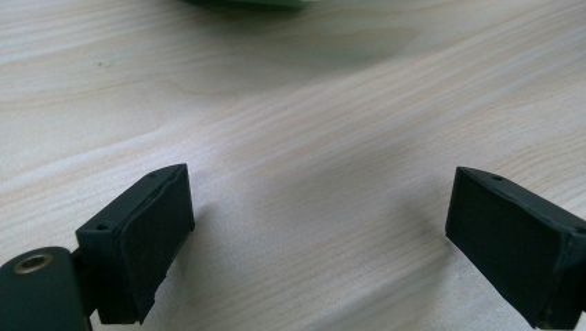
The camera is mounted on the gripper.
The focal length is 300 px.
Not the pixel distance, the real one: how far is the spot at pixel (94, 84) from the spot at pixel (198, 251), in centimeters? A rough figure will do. Best guess: 9 cm.
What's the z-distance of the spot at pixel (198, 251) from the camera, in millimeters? The spot at pixel (198, 251) sits about 98 mm away.
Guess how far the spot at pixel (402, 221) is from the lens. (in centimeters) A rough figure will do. 10 cm.
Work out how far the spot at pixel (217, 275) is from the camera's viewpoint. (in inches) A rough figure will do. I'd estimate 4 in.
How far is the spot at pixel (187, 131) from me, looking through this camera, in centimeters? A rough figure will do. Looks like 12 cm.
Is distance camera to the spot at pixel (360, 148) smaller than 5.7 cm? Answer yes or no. no
